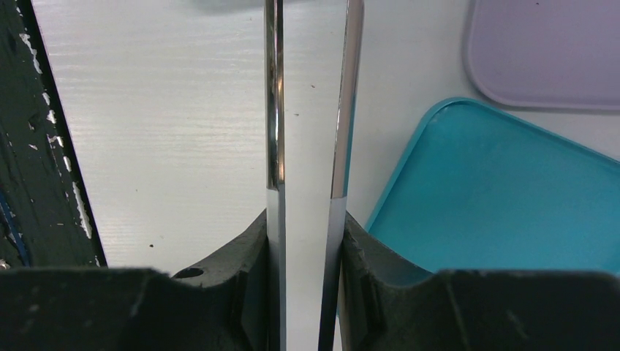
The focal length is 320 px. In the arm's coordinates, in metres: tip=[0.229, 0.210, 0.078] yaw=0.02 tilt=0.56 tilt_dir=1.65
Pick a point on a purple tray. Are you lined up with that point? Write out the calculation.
Purple tray: at (541, 54)
Where the gripper would land: (310, 167)
Offset right in the image ≈ 0.134 m
Offset up in the image ≈ 0.073 m
Image right, in the arm's axes = (cos(yaw), sin(yaw)) = (cos(0.02), sin(0.02)) = (1.000, 0.020)
Image up, in the arm's axes = (-sin(yaw), cos(yaw)) = (-0.020, 1.000)
Move = offset right · image right + offset up · image up = 0.134 · (1.000, 0.020) + 0.073 · (-0.020, 1.000) = (0.133, 0.076) m
New position = tip + move = (0.229, 0.210) + (0.133, 0.076) = (0.362, 0.286) m
Distance to move = √(0.133² + 0.076²) = 0.153 m
Lined up (within 0.02 m)? 0.153 ≥ 0.02, so no
